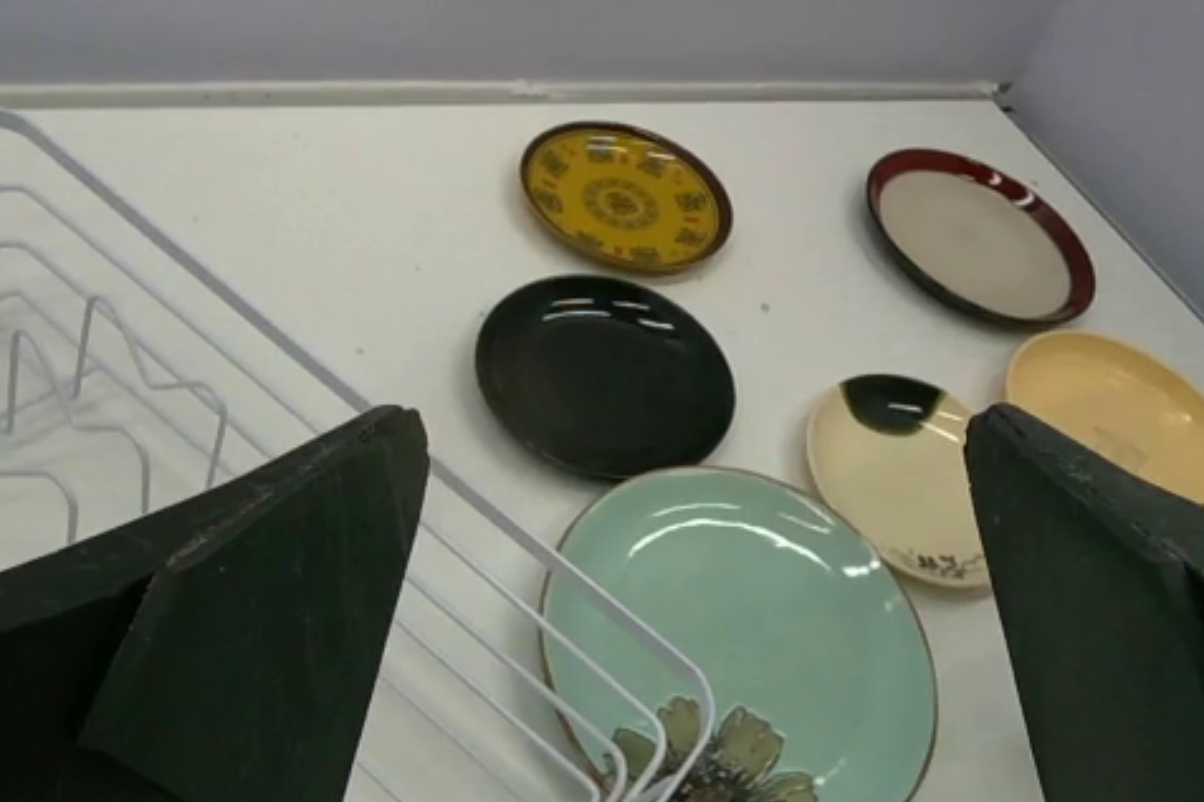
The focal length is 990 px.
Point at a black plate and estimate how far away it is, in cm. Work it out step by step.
Position in the image: (600, 370)
Opposite edges: (479, 376), (729, 376)
Span in the image = 729 - 479 = 250 px
Actual span ≈ 14.7 cm
Depth = focal length × actual span / span in the image = 990 × 14.7 / 250 = 58.2 cm
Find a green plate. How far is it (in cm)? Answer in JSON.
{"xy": [803, 633], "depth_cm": 50.1}
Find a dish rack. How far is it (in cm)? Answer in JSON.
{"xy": [104, 380], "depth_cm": 46.9}
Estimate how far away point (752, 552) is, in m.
0.525
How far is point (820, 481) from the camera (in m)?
0.564
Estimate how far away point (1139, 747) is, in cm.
8.7
